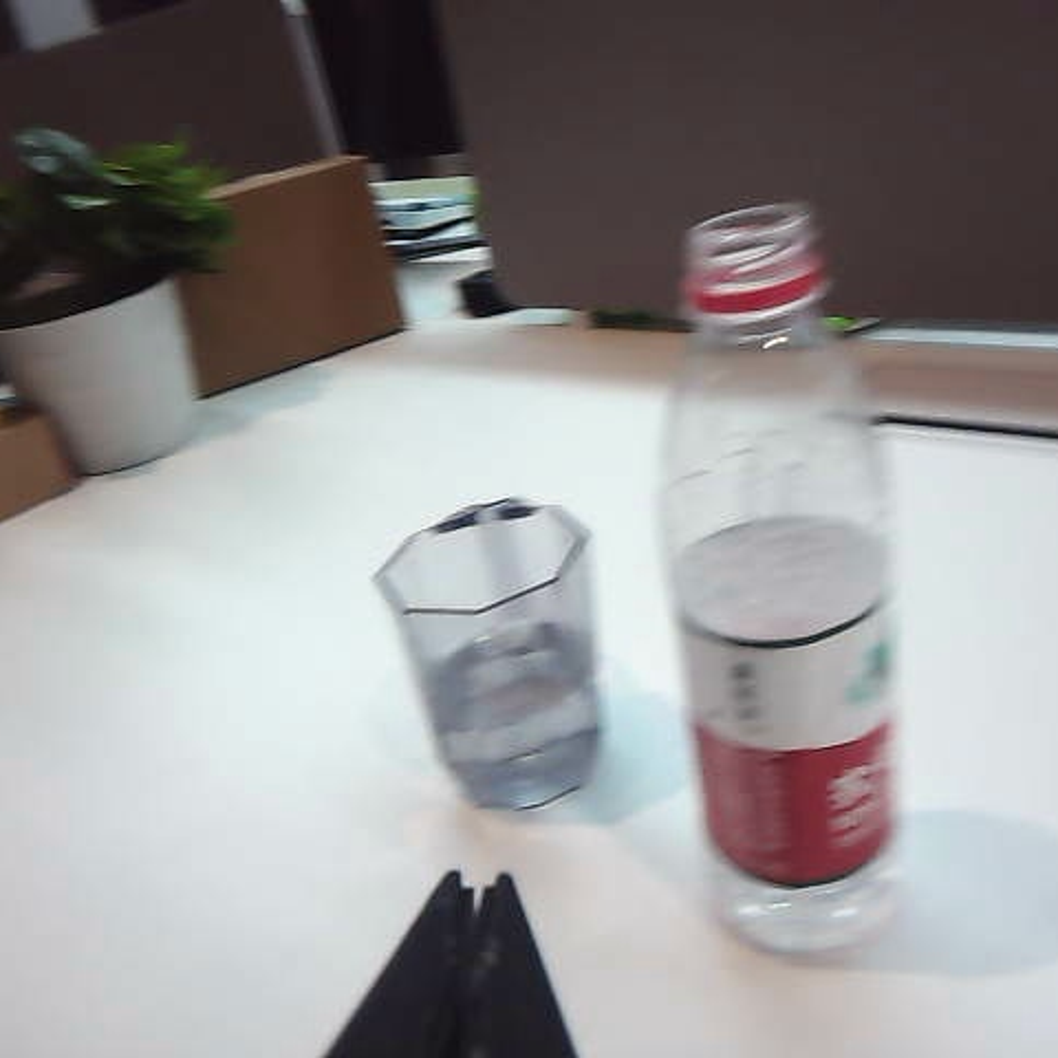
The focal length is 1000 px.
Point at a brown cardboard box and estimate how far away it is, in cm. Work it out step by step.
Location: (300, 263)
Edge pixels: (253, 177), (308, 363)
Apparent size = √((308 − 253)² + (363 − 177)²) = 194 px
Physical size ≈ 18.5 cm
Depth = focal length × physical size / apparent size = 1000 × 18.5 / 194 = 95.4 cm
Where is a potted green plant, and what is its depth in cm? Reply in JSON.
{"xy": [95, 289], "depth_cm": 84.9}
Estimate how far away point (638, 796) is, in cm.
40.1
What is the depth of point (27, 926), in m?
0.397
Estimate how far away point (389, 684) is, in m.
0.500
